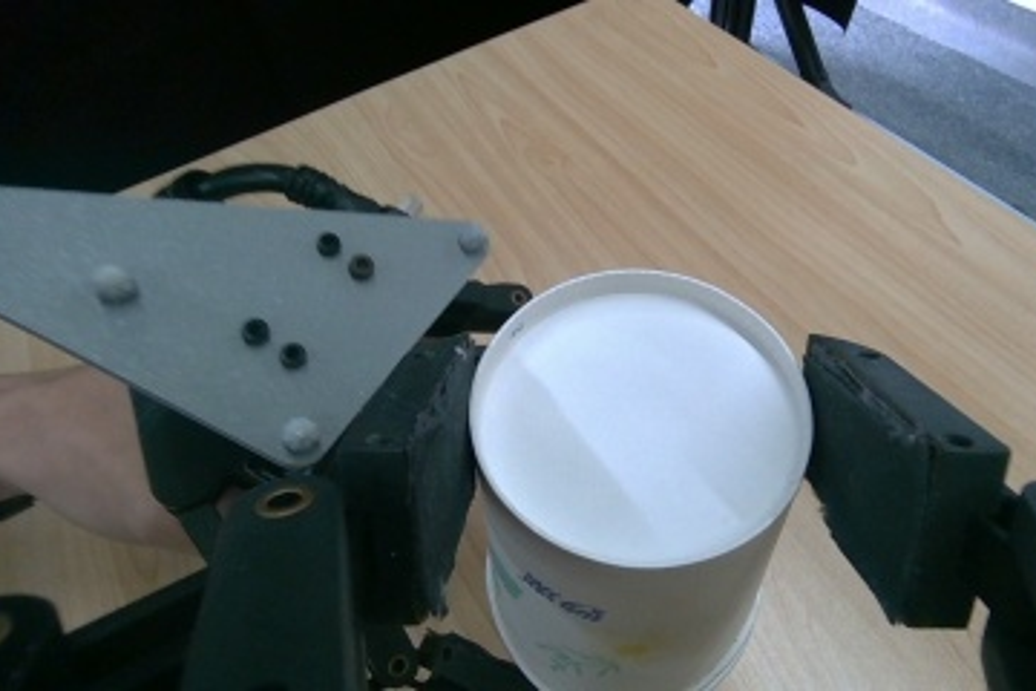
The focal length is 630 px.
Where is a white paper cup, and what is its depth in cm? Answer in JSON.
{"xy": [640, 418], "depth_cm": 9.2}
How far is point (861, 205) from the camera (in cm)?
38.6
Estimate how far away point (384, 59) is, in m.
1.27
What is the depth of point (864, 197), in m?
0.39
